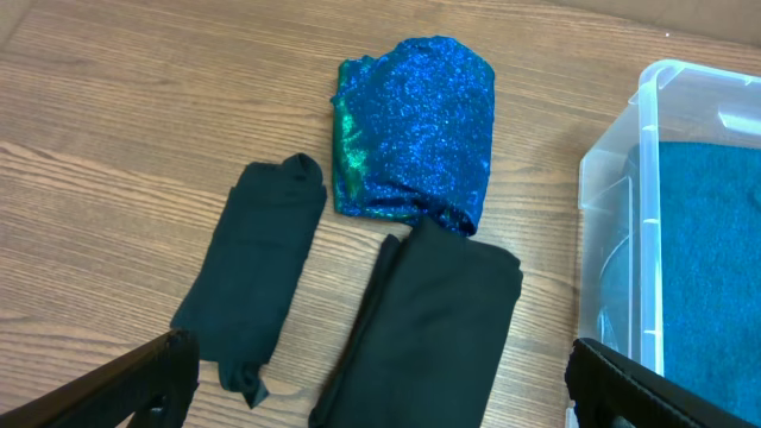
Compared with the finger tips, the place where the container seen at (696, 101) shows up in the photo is higher.
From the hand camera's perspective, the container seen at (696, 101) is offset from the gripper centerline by 1.3 centimeters up.
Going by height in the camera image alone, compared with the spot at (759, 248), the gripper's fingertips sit lower.
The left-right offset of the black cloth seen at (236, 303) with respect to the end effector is 13.3 centimeters to the left.
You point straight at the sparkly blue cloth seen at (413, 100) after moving 3.1 centimeters to the right and 0.7 centimeters up.
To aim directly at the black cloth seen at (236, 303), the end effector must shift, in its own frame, down.
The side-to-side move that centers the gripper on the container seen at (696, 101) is 28.3 centimeters to the right.
